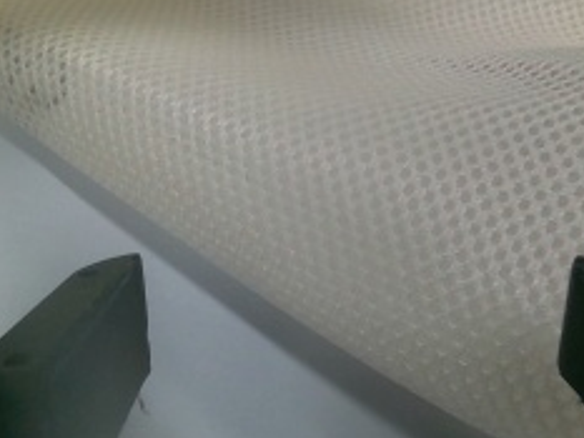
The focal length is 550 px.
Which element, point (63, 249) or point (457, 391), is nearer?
point (457, 391)

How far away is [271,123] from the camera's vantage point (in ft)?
0.490

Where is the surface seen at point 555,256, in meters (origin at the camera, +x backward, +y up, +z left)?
(-0.114, -0.008, -0.056)

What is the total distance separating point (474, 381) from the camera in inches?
4.27

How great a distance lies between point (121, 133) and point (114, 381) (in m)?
0.096

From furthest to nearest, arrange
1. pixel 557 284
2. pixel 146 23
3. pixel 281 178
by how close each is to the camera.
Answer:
1. pixel 146 23
2. pixel 281 178
3. pixel 557 284

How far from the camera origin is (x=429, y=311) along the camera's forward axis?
0.115 metres

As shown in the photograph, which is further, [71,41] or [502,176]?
[71,41]

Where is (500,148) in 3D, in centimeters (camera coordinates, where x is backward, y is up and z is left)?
(-13.5, 1.7, -5.2)

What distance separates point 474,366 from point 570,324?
25mm

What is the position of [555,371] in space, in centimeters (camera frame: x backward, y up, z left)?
(-10.1, -2.9, -5.0)

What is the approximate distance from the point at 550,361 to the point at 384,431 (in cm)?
5.2

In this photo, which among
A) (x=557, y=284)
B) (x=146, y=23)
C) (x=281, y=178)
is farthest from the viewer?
(x=146, y=23)

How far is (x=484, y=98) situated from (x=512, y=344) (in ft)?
0.260

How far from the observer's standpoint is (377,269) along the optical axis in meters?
0.120

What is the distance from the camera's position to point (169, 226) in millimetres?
162

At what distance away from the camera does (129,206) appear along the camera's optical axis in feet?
0.581

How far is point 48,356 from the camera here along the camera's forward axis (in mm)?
65

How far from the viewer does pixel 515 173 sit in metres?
0.129

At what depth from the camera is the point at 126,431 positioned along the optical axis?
5.51 inches

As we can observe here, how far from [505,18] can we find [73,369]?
0.215 m

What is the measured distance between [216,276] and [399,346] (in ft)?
0.196

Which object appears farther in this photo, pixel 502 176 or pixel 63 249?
pixel 63 249
